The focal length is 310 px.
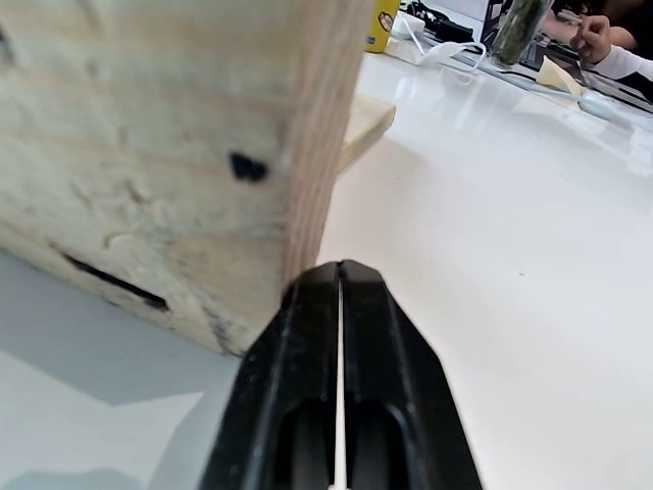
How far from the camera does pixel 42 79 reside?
0.062m

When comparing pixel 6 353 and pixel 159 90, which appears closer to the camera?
pixel 159 90

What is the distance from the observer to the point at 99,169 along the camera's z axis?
0.073 metres

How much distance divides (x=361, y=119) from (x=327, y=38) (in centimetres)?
19.6

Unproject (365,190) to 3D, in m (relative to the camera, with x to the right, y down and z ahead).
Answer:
(0.023, -0.048, 0.213)

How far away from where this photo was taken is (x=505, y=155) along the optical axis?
30.8 cm

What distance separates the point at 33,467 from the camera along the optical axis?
86 millimetres

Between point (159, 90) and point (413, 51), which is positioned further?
point (413, 51)

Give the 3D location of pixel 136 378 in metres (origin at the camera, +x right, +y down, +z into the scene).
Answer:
(-0.067, 0.041, 0.106)

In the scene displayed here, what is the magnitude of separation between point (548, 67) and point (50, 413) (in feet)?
2.561

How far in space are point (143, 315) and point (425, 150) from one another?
25.1cm

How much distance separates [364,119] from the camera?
238mm

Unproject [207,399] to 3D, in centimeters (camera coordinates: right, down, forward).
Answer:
(-4.3, 4.8, 10.7)

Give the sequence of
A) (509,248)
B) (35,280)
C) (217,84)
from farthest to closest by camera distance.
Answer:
(509,248), (35,280), (217,84)

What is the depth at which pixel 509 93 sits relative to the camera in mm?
479

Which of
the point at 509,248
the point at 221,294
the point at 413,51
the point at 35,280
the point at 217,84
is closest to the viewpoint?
the point at 217,84

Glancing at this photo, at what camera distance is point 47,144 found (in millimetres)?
74

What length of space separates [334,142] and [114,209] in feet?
0.187

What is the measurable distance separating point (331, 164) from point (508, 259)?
0.545 ft

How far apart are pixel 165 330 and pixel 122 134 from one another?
0.078 m

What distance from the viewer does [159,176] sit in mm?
68

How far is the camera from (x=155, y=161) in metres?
0.067

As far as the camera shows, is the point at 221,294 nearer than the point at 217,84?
No
